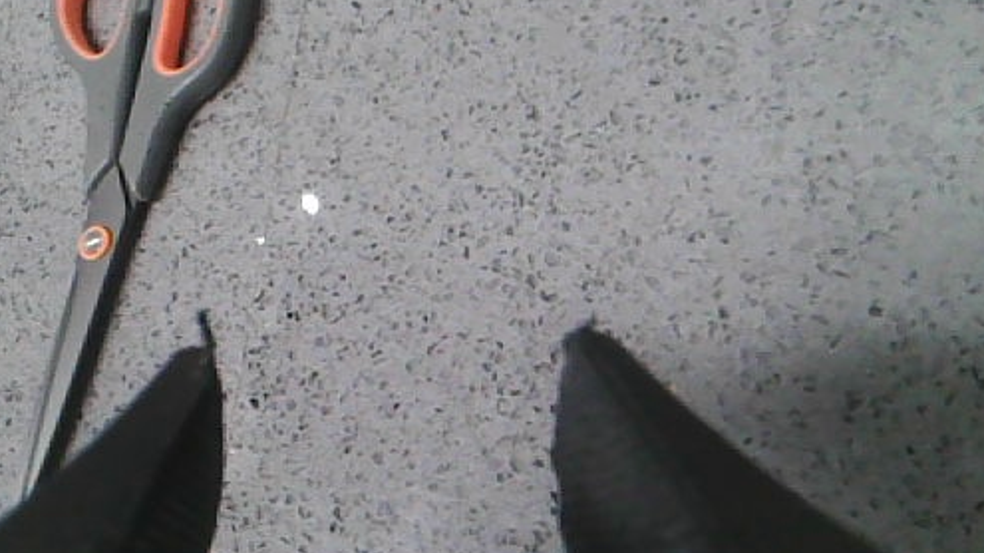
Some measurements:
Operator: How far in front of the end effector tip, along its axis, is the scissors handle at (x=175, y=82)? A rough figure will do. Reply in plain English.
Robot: The approach depth from the fingertips to the scissors handle at (x=175, y=82) is about 19 cm.
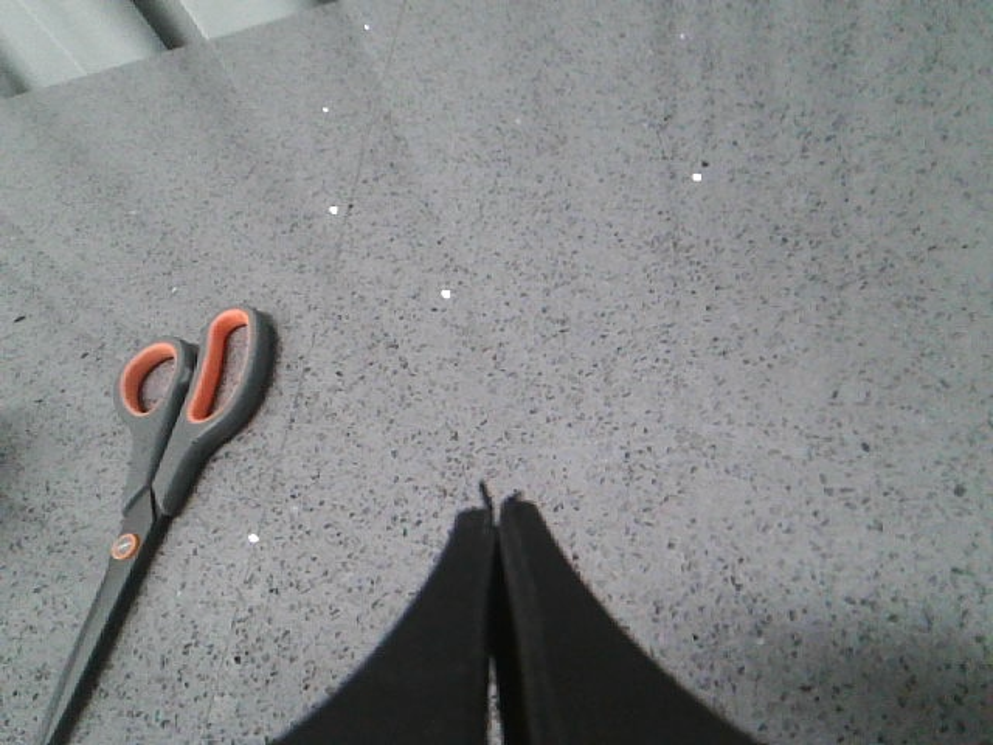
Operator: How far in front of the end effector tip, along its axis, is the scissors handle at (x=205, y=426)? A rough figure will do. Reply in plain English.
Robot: The approach depth from the fingertips to the scissors handle at (x=205, y=426) is about 19 cm.
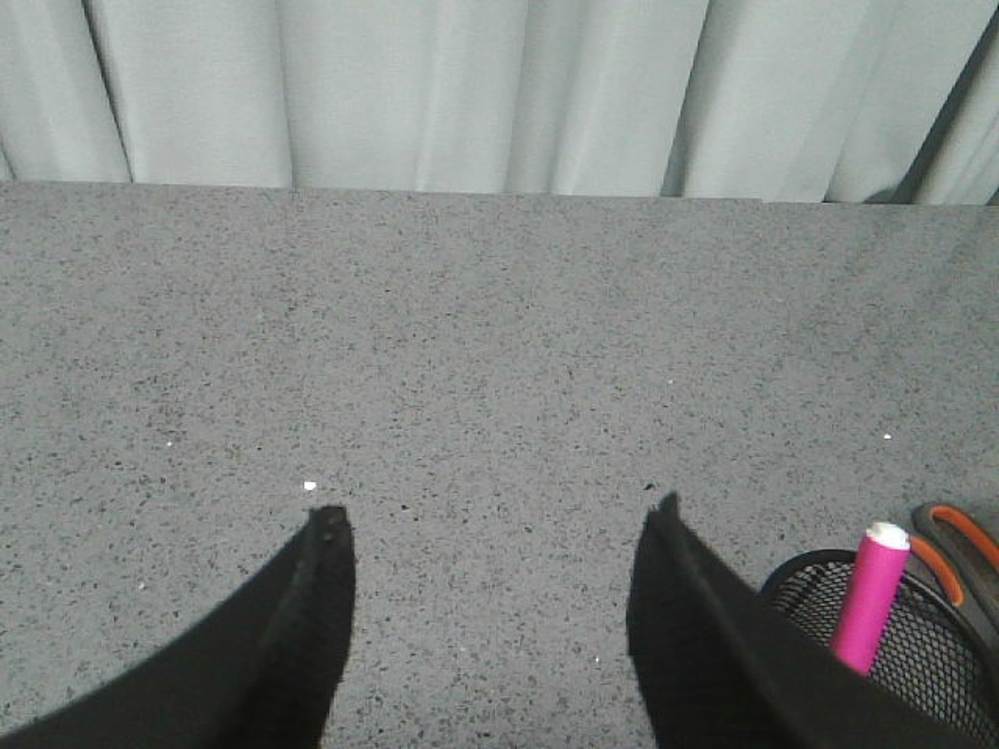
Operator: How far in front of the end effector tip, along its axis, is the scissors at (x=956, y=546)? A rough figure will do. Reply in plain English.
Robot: The approach depth from the fingertips to the scissors at (x=956, y=546) is about 25 cm.
